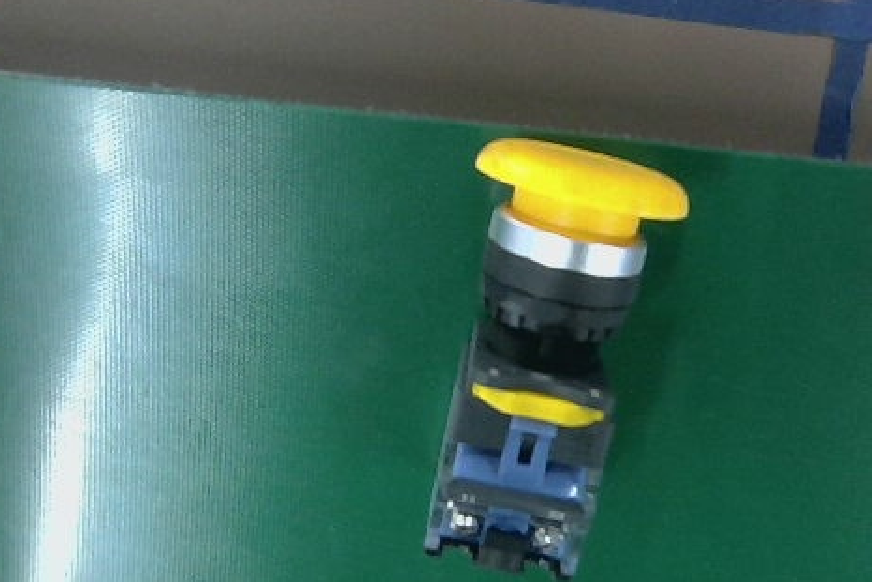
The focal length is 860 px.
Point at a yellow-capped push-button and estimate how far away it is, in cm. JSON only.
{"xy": [590, 197], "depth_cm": 15.3}
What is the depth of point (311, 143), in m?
0.17
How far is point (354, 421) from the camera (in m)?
0.19
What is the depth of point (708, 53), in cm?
23.8
